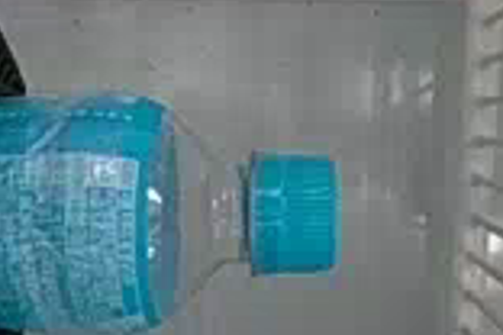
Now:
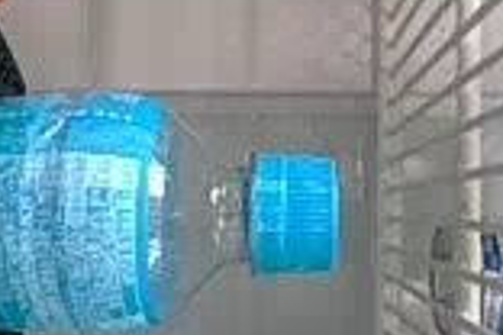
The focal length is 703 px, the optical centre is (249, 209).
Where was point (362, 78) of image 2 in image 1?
out of view
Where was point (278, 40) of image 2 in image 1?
out of view
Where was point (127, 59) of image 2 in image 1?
out of view
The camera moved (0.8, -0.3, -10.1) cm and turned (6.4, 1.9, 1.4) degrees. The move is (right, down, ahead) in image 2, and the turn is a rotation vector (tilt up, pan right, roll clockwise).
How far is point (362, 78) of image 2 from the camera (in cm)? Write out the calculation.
Match in image 1: out of view, so can't triangulate
Depth by eye ≈ 42.0 cm
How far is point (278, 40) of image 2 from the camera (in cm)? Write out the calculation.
Match in image 1: out of view, so can't triangulate
Depth by eye ≈ 42.4 cm
